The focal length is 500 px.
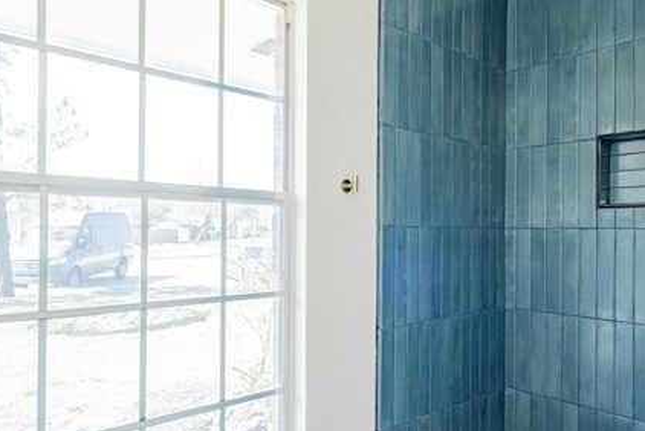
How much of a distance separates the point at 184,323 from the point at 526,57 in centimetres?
211

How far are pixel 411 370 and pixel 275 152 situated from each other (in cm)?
109

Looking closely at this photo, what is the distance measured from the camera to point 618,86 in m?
2.23

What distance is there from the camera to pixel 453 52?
2.33m

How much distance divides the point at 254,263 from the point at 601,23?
1914 millimetres

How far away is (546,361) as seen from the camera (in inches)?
95.5

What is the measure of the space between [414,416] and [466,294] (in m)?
0.61

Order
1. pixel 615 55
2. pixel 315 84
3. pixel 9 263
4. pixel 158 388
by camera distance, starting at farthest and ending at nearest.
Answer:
pixel 615 55
pixel 315 84
pixel 158 388
pixel 9 263

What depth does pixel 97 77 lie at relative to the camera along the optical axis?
1.43 metres

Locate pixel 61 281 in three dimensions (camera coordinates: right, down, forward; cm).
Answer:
(-69, 18, 135)

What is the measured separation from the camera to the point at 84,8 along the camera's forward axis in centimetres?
141

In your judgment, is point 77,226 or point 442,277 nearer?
point 77,226

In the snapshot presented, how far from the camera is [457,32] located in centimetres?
235

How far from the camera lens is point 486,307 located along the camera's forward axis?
2.48 meters

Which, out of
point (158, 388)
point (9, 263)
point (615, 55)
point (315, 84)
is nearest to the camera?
point (9, 263)

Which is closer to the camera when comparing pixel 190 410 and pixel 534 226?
pixel 190 410

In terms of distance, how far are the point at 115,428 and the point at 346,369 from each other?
2.73ft

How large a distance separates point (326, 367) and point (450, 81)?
1.38 meters

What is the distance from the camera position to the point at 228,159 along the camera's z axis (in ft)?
5.53

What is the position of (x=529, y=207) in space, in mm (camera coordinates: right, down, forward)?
(1047, -40, 2522)

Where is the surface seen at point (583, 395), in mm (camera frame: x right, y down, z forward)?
(1207, 833, 2285)

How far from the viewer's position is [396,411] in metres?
2.05

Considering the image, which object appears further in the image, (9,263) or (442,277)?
(442,277)
